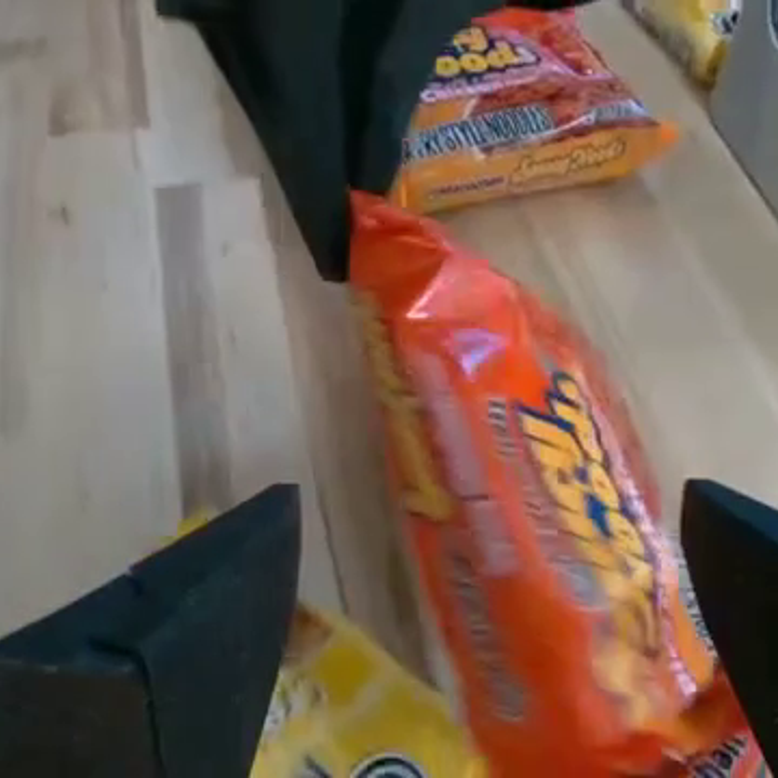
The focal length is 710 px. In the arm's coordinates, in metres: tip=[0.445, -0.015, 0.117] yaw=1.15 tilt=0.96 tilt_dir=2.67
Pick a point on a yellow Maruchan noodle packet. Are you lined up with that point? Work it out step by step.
Yellow Maruchan noodle packet: pixel (359, 722)
Spot straight below the gripper: (433, 682)
Error right in the picture ≈ -0.021 m
Error up in the picture ≈ -0.016 m
Picture right, in the arm's axes = (cos(yaw), sin(yaw)) = (cos(1.15), sin(1.15)) = (0.408, 0.913)
Picture up, in the arm's axes = (-sin(yaw), cos(yaw)) = (-0.913, 0.408)
Move = error right × picture right + error up × picture up = -0.021 × (0.408, 0.913) + (-0.016) × (-0.913, 0.408) = (0.006, -0.026) m
New position = tip + move = (0.445, -0.015) + (0.006, -0.026) = (0.451, -0.041) m
Length of the move = √(0.006² + (-0.026)²) = 0.027 m
Lined up (within 0.02 m)? 0.027 ≥ 0.02, so no
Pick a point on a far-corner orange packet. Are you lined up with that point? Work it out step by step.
Far-corner orange packet: pixel (532, 122)
Spot straight below the gripper: (433, 682)
Error right in the picture ≈ 0.037 m
Error up in the picture ≈ 0.215 m
Picture right, in the arm's axes = (cos(yaw), sin(yaw)) = (cos(1.15), sin(1.15)) = (0.408, 0.913)
Picture up, in the arm's axes = (-sin(yaw), cos(yaw)) = (-0.913, 0.408)
Move = error right × picture right + error up × picture up = 0.037 × (0.408, 0.913) + 0.215 × (-0.913, 0.408) = (-0.181, 0.122) m
New position = tip + move = (0.445, -0.015) + (-0.181, 0.122) = (0.264, 0.107) m
Length of the move = √((-0.181)² + 0.122²) = 0.218 m
Lined up (within 0.02 m)? 0.218 ≥ 0.02, so no
